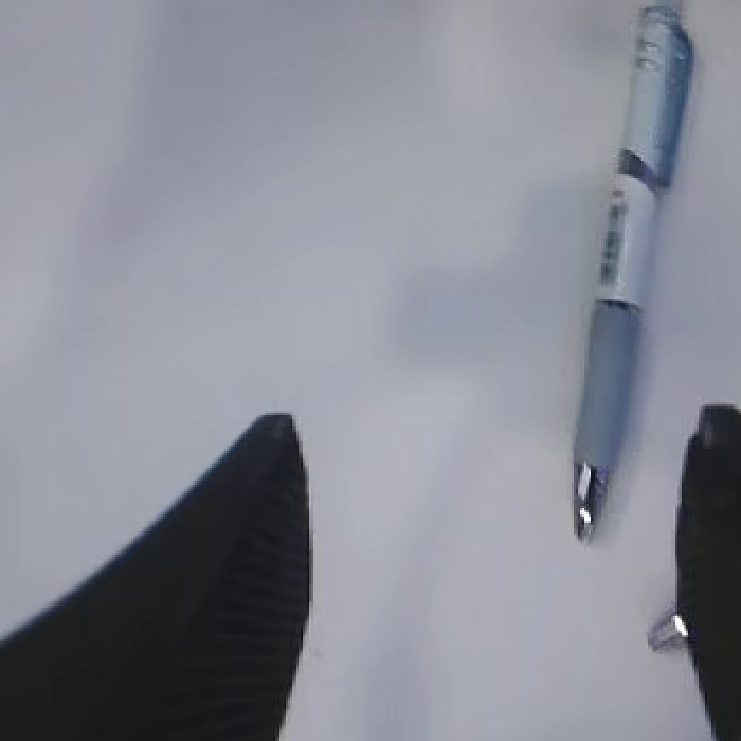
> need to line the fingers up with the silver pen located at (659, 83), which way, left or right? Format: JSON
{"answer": "right"}
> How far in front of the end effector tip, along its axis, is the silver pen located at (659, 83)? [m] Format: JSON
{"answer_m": 0.171}
